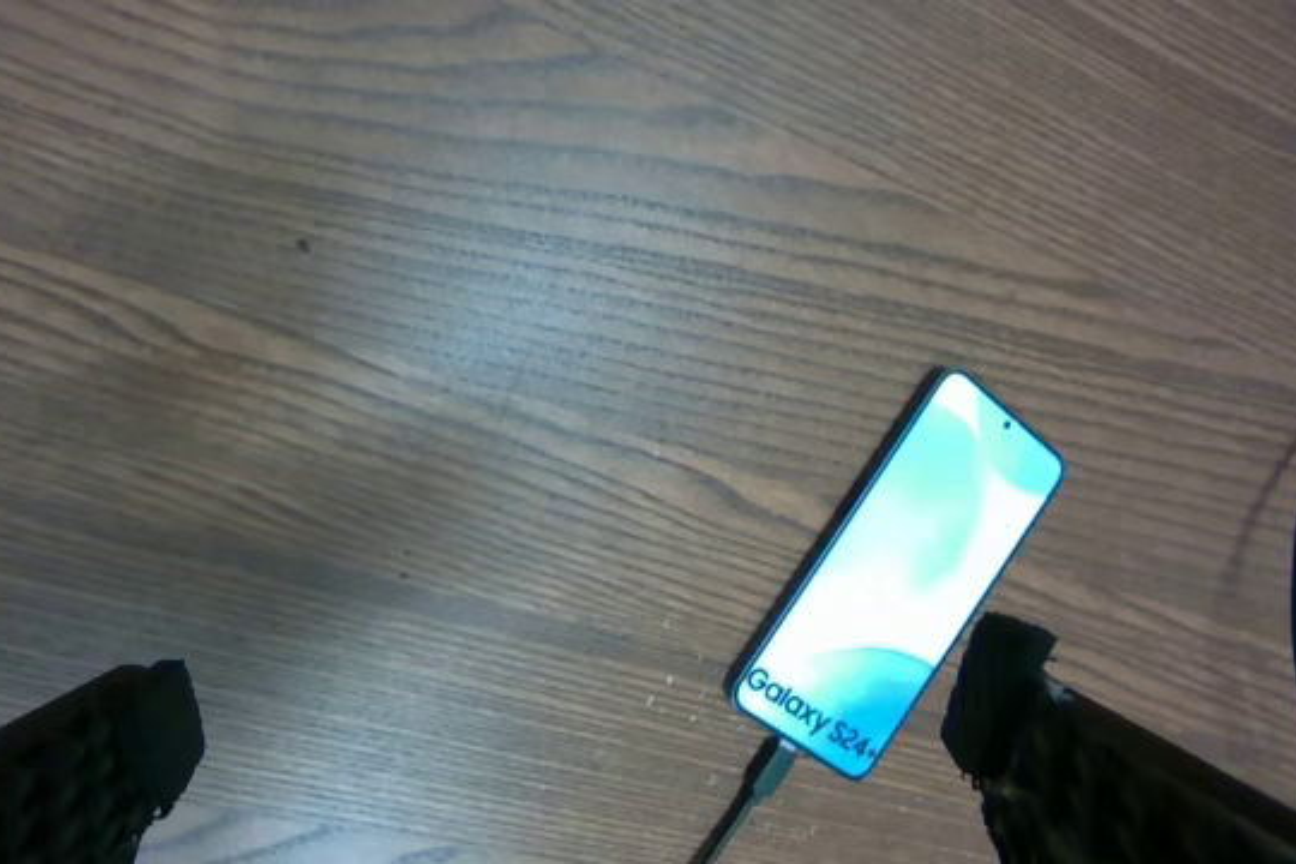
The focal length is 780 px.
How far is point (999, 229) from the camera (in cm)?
30.5
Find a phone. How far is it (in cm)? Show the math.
Position in the image: (958, 488)
Edges: (790, 739), (1007, 410)
Size in the image = √((1007 − 790)² + (739 − 410)²) = 394 px
Real size ≈ 15.4 cm
Distance = focal length × real size / size in the image = 780 × 15.4 / 394 = 30.5 cm
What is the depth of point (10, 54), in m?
0.220
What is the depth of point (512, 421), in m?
0.268
